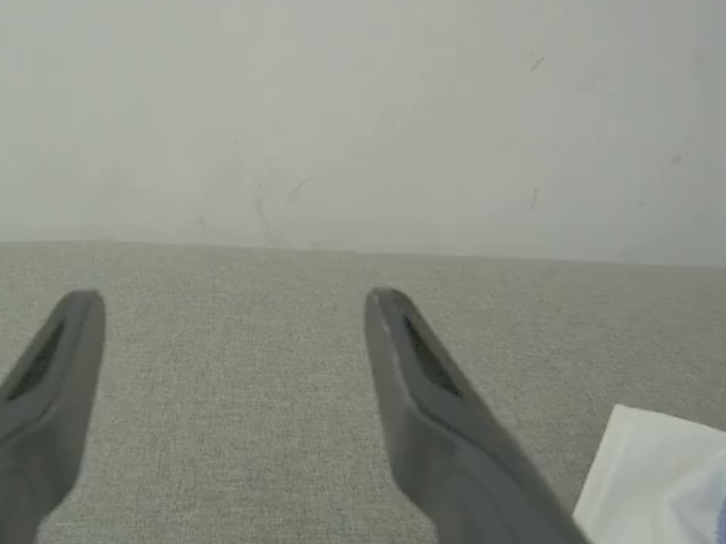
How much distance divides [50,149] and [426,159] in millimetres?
362

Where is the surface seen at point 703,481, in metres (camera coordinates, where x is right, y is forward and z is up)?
(0.135, 0.294, -0.084)

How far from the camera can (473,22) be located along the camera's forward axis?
56.8 centimetres

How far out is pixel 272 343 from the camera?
375 millimetres

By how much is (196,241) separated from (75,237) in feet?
0.414

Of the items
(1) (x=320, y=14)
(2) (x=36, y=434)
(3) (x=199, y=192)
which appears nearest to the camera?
(2) (x=36, y=434)

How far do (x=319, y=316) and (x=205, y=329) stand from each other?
0.231 feet

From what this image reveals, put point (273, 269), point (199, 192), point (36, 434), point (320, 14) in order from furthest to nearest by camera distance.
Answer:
point (199, 192)
point (320, 14)
point (273, 269)
point (36, 434)

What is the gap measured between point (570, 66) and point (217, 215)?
35.5cm

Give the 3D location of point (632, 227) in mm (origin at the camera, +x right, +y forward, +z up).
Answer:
(265, 706, 46)

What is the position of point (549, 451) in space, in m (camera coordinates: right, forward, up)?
(0.082, 0.321, -0.081)

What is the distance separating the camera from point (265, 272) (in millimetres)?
456

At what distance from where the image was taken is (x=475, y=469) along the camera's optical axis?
0.240ft

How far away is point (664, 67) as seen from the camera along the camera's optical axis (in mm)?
614

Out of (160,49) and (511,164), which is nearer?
(160,49)

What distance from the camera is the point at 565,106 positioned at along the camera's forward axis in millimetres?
624

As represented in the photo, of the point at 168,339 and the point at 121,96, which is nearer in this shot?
the point at 168,339

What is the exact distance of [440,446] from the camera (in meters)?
0.077

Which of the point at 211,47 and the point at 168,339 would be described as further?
the point at 211,47

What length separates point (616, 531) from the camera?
0.927 feet

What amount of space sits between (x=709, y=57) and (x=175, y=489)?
1.903 feet

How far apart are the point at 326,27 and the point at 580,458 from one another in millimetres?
397

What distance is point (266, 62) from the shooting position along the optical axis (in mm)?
568
